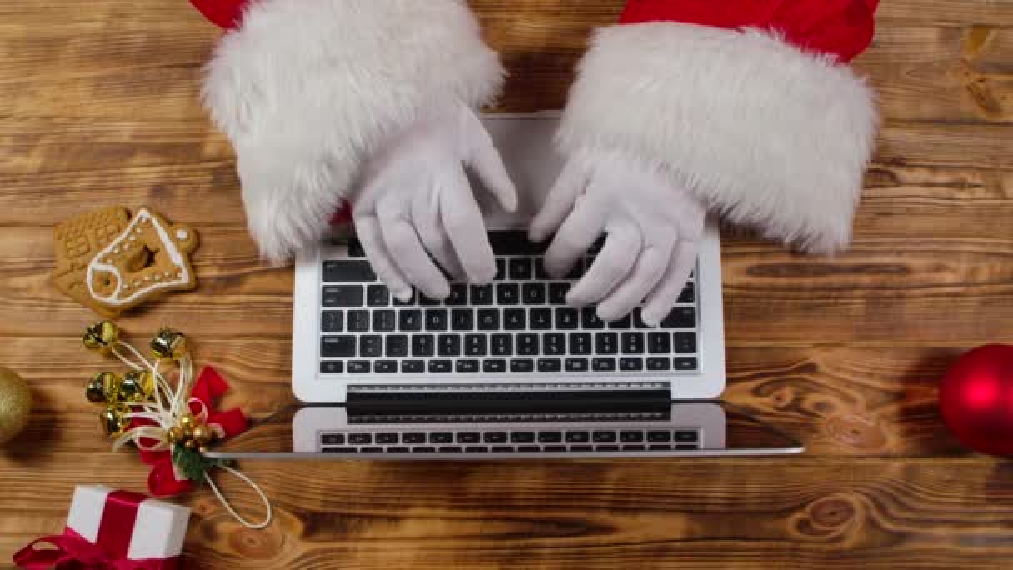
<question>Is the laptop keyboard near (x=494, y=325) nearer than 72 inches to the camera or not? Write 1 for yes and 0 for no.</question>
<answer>1</answer>
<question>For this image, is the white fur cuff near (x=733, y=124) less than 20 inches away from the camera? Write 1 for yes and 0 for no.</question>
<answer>0</answer>
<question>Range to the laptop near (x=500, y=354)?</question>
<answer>32.2 inches</answer>
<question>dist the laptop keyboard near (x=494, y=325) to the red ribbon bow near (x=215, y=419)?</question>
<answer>8.7 inches</answer>
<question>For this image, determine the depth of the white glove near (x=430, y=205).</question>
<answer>30.8 inches</answer>
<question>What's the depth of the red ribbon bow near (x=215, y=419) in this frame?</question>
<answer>32.8 inches</answer>
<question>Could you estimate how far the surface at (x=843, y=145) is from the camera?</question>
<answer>30.4 inches</answer>
